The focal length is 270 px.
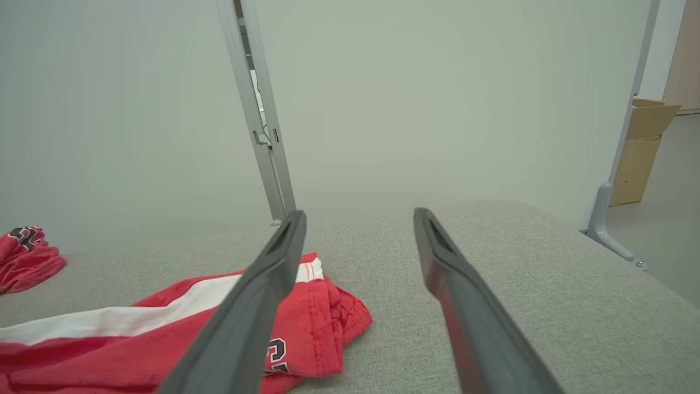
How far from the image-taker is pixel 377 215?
1.603ft

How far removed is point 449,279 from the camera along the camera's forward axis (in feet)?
0.25

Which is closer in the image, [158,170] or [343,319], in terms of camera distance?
[343,319]

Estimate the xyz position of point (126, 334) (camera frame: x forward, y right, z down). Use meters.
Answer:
(0.238, -0.204, 0.126)

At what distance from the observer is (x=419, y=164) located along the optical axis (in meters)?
0.76

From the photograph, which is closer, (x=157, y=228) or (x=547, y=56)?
(x=547, y=56)

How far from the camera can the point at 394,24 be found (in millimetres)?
625

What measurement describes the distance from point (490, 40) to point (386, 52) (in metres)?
0.25

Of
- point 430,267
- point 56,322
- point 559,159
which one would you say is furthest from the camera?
point 559,159

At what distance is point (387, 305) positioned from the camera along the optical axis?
284 mm

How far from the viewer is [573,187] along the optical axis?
0.80m

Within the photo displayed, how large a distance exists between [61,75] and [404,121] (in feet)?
2.87

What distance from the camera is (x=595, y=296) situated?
0.895 ft

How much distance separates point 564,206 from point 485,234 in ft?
2.06

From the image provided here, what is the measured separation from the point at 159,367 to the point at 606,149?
1.08m

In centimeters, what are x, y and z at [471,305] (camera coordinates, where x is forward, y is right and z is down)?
(6.8, 3.1, 2.8)

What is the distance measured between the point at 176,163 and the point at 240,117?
22.7 cm

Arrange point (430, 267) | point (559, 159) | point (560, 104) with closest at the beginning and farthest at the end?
point (430, 267)
point (560, 104)
point (559, 159)

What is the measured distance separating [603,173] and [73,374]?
1.16 metres

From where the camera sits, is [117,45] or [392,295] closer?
[392,295]

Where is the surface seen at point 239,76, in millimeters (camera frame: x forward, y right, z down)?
(656, -269, -292)

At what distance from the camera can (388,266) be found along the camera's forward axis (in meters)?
0.34

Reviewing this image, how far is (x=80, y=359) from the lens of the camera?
20.4 cm
